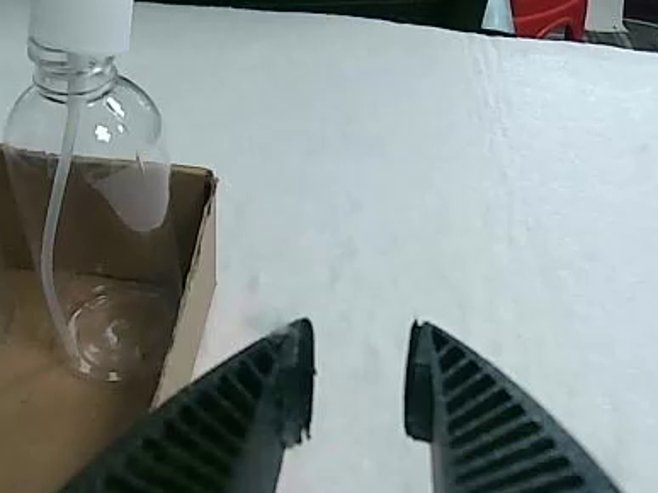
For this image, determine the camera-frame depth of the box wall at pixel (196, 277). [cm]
Close to 28.1 cm.
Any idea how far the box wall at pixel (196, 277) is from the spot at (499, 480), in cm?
Somewhere around 20.3 cm.
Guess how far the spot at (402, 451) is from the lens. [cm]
Depth: 30.0 cm.
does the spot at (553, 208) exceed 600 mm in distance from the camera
No.
